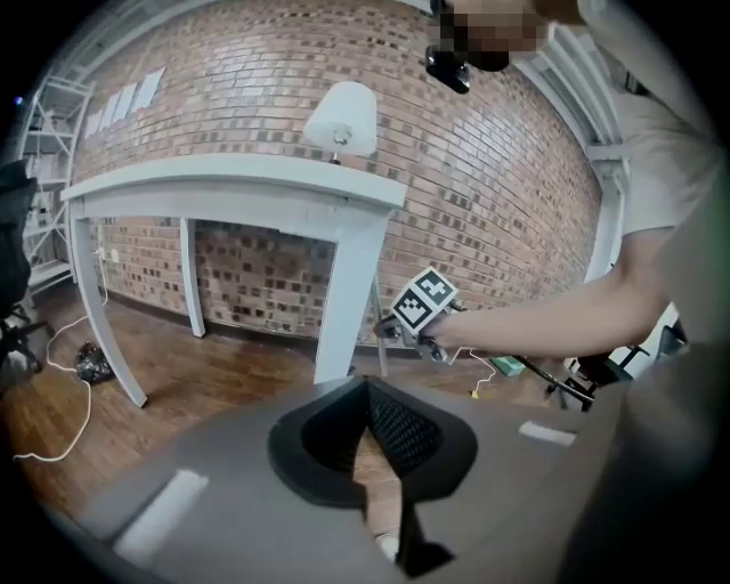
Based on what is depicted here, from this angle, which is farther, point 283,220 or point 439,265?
point 439,265

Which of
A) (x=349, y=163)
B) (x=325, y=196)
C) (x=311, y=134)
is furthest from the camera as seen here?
(x=349, y=163)

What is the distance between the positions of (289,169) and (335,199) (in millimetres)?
58

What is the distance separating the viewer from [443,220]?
31.41 inches

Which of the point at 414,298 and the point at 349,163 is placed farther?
the point at 349,163

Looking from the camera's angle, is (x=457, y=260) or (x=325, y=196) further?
(x=457, y=260)

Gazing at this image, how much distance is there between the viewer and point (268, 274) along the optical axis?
2.468ft

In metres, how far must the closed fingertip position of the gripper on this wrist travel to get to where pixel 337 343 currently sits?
0.14

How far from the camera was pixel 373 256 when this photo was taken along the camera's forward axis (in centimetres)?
20.1

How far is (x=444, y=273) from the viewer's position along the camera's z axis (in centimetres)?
90.6

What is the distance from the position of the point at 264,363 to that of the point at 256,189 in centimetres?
86.0

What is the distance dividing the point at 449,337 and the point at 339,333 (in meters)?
0.17

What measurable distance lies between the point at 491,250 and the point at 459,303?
0.39 meters

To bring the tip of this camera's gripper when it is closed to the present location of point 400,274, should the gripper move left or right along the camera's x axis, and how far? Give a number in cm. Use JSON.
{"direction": "right", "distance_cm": 17.6}

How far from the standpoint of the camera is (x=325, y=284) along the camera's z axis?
2.685ft

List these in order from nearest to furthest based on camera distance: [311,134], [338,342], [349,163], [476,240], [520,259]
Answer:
[338,342] < [311,134] < [349,163] < [476,240] < [520,259]

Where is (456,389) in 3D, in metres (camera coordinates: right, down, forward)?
(0.553, 0.596, 0.881)

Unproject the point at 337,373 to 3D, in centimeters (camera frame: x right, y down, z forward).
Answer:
(-4.6, 13.6, 26.5)

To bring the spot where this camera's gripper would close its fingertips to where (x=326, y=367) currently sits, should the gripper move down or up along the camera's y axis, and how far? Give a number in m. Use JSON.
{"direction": "down", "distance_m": 0.070}

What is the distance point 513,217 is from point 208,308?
6.266 feet

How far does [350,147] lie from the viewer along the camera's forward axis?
42.7cm

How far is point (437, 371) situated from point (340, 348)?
102.0 centimetres

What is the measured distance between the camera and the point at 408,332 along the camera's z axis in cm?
28.3

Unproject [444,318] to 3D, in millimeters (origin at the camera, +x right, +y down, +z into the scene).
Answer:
(125, 44, 255)

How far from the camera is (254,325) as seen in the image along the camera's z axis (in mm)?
832

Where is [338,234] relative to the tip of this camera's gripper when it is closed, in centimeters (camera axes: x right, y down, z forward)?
(-3.8, -11.7, 7.7)

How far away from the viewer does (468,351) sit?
1.17 meters
